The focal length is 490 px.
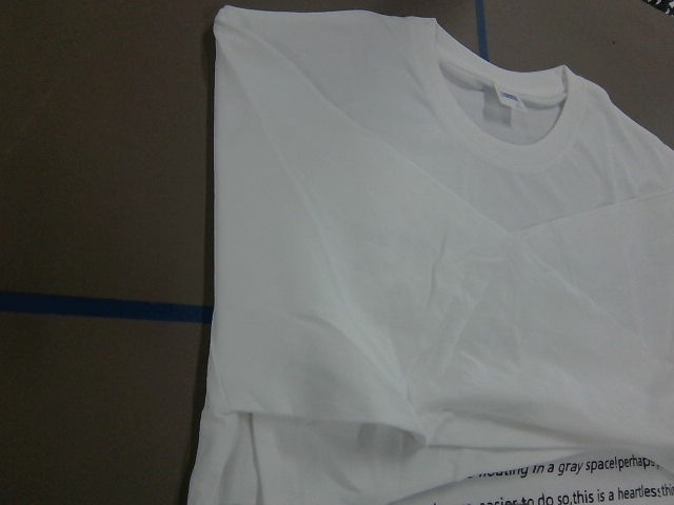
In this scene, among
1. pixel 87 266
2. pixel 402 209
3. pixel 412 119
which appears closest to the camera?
pixel 87 266

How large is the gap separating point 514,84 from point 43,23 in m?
0.36

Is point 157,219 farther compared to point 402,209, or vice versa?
point 402,209

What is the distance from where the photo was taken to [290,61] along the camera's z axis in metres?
0.34

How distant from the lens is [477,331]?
1.152ft

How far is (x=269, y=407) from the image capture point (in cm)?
27.3

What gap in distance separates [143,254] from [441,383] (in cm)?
20.3

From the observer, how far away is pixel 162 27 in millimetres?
309

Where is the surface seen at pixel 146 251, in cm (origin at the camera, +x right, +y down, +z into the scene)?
(-10.6, -0.2, 27.3)

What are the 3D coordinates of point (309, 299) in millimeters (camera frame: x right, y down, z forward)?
(-18, 27, 304)

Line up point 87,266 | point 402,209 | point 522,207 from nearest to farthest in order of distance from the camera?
point 87,266, point 402,209, point 522,207

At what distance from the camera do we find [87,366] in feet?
0.81

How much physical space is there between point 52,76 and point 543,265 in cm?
36.6

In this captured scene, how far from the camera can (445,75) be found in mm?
403

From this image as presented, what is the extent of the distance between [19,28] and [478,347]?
347mm

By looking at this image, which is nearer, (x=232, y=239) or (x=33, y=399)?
(x=33, y=399)

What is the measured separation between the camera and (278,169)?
1.046 ft

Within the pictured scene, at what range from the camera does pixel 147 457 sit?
0.815 feet

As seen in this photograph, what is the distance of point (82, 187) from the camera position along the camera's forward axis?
267mm

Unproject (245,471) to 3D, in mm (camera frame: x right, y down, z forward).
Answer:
(-49, 117, 264)

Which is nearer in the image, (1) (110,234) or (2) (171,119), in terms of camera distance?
(1) (110,234)

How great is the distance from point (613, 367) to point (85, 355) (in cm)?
38.3

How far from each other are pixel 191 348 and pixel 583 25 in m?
0.50
